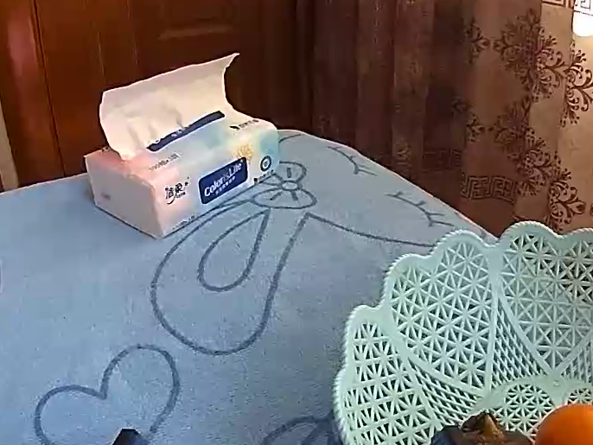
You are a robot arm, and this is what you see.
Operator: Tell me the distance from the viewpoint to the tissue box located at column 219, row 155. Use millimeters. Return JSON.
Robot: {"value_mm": 374}
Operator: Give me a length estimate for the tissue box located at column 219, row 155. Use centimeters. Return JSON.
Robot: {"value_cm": 15.0}
